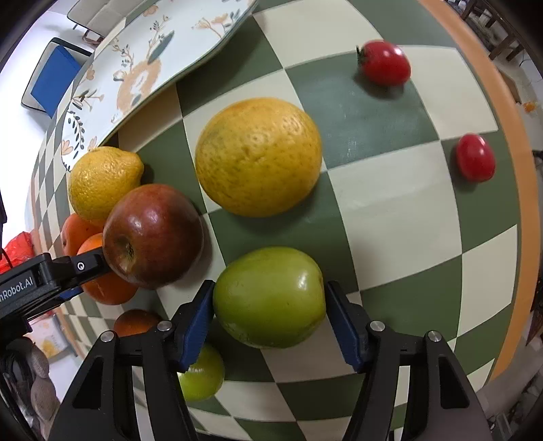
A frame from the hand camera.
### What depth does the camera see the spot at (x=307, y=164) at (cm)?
I'd estimate 8.8 cm.

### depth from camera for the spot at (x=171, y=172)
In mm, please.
Somewhere near 140 mm.

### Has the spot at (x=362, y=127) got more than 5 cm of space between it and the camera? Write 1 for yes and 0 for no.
1

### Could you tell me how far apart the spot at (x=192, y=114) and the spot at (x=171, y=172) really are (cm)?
4.6 cm or so.

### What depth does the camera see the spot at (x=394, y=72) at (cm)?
I'd say 7.5 cm.

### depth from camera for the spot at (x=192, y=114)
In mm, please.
Roughly 129 mm.

